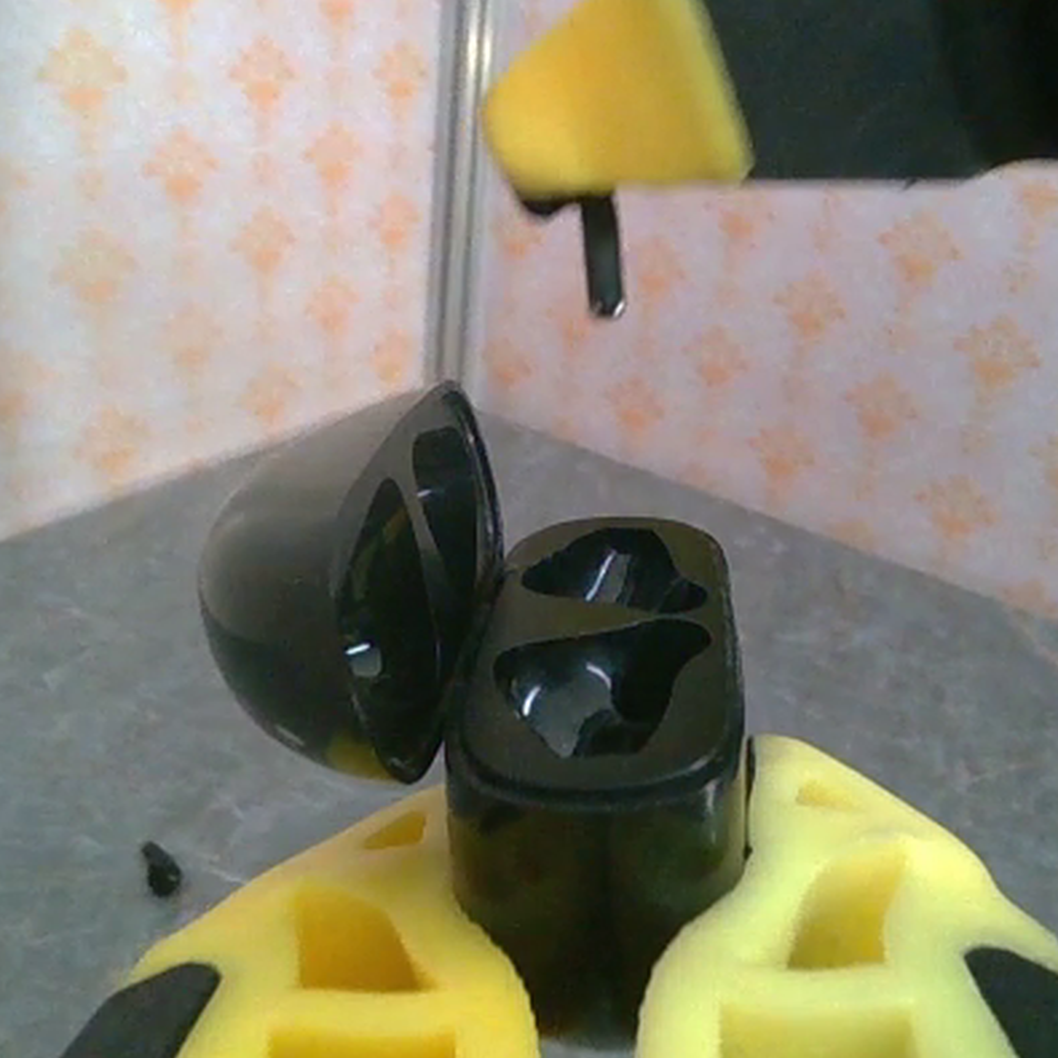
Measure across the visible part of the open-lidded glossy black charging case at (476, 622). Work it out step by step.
Physical size ~ 4.4 cm
Edge pixels: (300, 436), (728, 887)
Size in the image = sqrt((728 - 300)**2 + (887 - 436)**2) = 622 px
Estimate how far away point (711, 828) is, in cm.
6.5
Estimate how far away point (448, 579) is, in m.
0.08
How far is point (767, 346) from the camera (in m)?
0.84
